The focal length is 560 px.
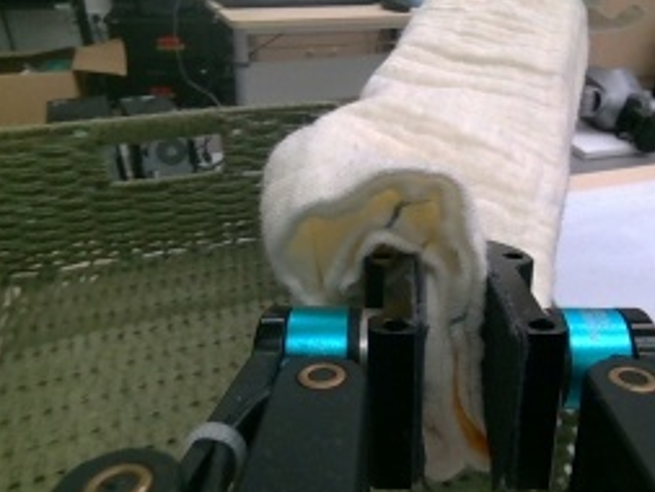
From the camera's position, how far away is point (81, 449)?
12.17 inches

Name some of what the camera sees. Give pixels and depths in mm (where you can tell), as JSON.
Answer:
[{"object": "basket", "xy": [71, 288], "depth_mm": 431}, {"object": "towel", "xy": [459, 185]}]

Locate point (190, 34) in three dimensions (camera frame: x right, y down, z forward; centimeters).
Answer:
(-59.8, -93.3, 258.8)

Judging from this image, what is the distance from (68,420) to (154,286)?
0.126 meters

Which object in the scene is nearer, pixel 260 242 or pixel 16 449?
pixel 16 449

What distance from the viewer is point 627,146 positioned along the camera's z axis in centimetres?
233.3

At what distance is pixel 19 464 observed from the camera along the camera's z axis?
301mm

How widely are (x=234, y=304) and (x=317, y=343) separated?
0.336 metres

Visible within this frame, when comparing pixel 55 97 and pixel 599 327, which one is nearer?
pixel 599 327

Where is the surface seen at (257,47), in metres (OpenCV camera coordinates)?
(-0.226, -0.659, 1.924)

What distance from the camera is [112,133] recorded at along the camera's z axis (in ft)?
1.352

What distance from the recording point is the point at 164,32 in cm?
259.8

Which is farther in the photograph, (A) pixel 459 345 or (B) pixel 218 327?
(B) pixel 218 327

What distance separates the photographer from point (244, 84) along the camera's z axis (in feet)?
6.251

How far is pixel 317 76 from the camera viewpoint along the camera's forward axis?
1.992 m

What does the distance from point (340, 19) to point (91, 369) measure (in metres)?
1.352

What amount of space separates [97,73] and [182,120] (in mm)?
2202

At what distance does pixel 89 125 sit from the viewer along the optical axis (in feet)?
1.331
